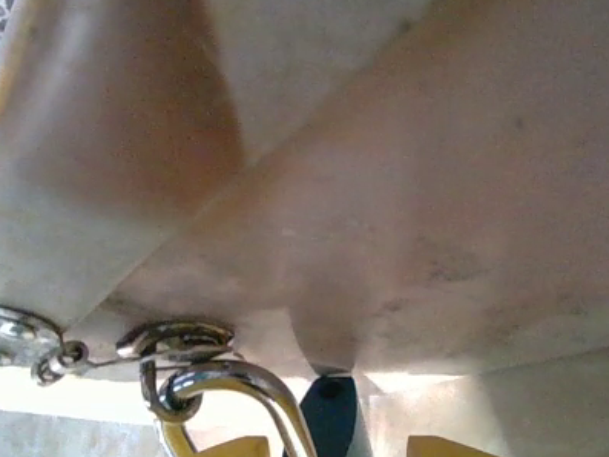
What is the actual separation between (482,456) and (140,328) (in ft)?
0.178

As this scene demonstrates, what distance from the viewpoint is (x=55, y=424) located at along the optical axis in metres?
0.361

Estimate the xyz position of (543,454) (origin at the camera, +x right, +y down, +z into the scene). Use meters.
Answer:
(0.038, 0.036, 0.093)

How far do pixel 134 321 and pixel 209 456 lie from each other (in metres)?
0.024

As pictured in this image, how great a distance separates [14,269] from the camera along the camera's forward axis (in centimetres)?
7.2

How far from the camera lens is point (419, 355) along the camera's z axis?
0.102 m

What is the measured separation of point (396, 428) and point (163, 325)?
5.6cm

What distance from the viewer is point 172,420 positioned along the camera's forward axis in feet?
0.312

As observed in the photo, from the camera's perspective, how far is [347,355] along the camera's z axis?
0.348 ft

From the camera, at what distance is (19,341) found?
3.37 inches

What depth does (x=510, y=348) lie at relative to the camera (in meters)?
0.095

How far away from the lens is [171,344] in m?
0.097

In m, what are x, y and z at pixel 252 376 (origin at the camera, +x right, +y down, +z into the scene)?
(-0.008, 0.022, 0.091)

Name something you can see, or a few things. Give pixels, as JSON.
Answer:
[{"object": "small metal ring", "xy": [175, 339]}]
